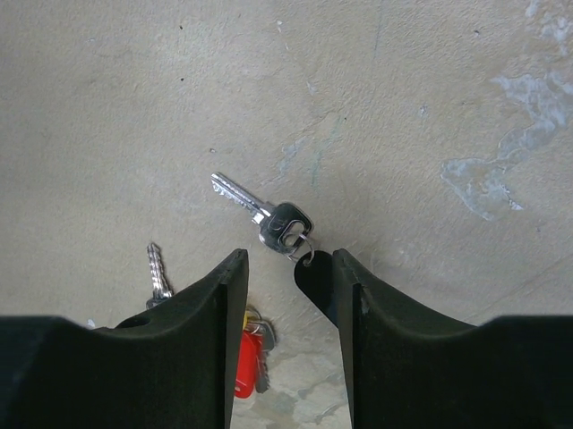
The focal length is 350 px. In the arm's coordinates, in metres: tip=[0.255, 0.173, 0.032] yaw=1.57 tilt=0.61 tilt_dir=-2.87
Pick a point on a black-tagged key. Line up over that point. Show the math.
Black-tagged key: at (313, 279)
Spot straight below the gripper: (298, 238)
Offset right in the image ≈ 0.009 m
Offset up in the image ≈ -0.018 m
Image right, in the arm's axes = (cos(yaw), sin(yaw)) = (cos(1.57), sin(1.57)) = (0.001, 1.000)
Image up, in the arm's axes = (-sin(yaw), cos(yaw)) = (-1.000, 0.001)
Move = offset right * image right + offset up * image up = 0.009 * (0.001, 1.000) + (-0.018) * (-1.000, 0.001) = (0.018, 0.009) m
Goal = tip + move = (0.255, 0.173) + (0.018, 0.009) = (0.273, 0.182) m
Length of the move = sqrt(0.018^2 + 0.009^2) = 0.02012 m
Lined up before the move (within 0.02 m)? 0.02012 >= 0.02, so no
